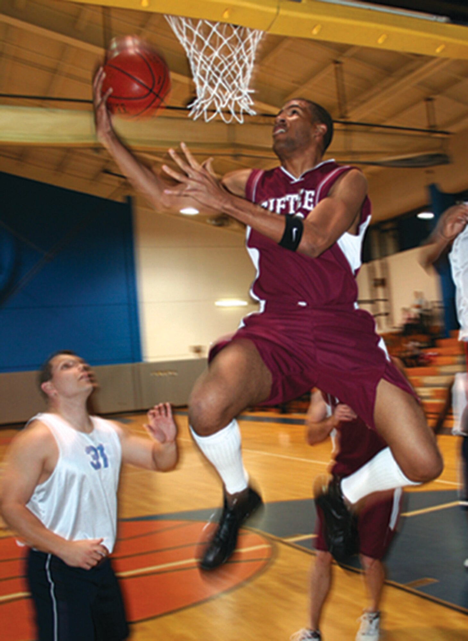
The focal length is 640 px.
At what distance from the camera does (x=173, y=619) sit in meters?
3.20

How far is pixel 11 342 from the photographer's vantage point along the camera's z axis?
14992 millimetres

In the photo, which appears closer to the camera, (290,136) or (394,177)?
(290,136)

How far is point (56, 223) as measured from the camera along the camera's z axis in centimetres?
1552

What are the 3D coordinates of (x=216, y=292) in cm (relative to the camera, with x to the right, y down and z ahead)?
(-47, -75, 1739)

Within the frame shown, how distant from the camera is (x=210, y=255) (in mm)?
17438

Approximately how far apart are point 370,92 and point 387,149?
4.64 feet

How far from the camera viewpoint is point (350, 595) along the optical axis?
11.5 feet

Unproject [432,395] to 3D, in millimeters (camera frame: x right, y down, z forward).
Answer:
(3562, 1347, 11531)

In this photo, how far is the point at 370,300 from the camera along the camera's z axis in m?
15.5

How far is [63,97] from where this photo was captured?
452 inches

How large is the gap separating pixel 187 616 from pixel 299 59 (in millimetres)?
8443

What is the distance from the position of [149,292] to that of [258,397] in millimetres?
14656

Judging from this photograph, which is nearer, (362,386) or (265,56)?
(362,386)

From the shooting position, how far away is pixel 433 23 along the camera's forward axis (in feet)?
11.4

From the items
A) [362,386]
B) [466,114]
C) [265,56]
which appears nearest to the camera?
[362,386]

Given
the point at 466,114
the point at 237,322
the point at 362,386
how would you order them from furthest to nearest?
1. the point at 237,322
2. the point at 466,114
3. the point at 362,386

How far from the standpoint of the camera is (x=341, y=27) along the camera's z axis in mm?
3332

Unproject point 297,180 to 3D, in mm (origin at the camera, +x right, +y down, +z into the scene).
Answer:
(258, -567, 2602)

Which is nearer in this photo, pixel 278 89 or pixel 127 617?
pixel 127 617

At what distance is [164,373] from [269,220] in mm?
14555

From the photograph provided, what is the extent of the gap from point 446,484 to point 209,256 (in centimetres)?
1212

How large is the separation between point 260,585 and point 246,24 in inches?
119
